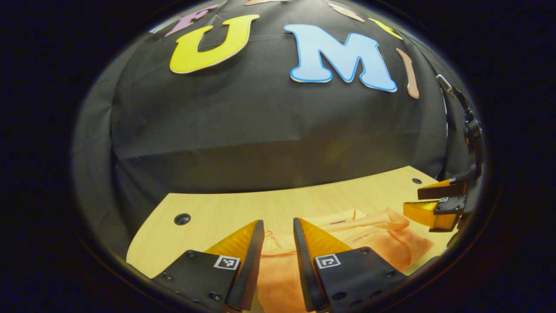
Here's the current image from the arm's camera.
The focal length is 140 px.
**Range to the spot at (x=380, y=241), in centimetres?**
Roughly 18.2 centimetres.

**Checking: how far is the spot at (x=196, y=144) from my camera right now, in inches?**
The camera is 14.2 inches from the spot at (x=196, y=144).

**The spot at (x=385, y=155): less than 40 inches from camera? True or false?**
true

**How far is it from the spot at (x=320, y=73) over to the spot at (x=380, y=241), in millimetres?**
I get 504 millimetres.

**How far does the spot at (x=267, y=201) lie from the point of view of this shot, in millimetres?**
It's 374 millimetres away.

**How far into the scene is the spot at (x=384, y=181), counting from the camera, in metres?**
Looks like 0.409 metres.

